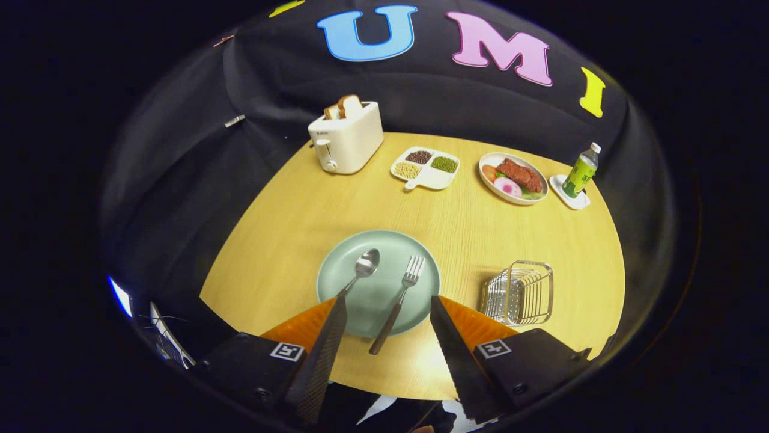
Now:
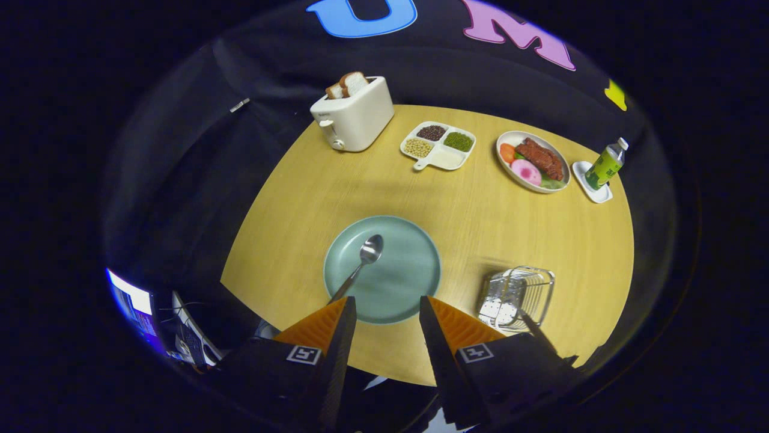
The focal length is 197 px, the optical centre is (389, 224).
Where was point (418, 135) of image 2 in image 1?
[406, 159]
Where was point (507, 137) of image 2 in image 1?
[488, 158]
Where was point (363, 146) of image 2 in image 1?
[355, 168]
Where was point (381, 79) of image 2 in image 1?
[374, 104]
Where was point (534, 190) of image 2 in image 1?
[517, 203]
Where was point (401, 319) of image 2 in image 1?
[403, 331]
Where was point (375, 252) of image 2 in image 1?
[371, 265]
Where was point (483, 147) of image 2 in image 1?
[467, 168]
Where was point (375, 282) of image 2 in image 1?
[371, 295]
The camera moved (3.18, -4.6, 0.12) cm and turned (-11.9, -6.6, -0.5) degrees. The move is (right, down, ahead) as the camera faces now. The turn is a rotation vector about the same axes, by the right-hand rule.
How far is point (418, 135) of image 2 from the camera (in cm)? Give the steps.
Same point in image 1: (406, 159)
Lens distortion: too large to triangulate
Depth by eye ≈ 45.8 cm
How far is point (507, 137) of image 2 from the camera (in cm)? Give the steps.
Same point in image 1: (488, 158)
Lens distortion: too large to triangulate
Depth by eye ≈ 39.6 cm
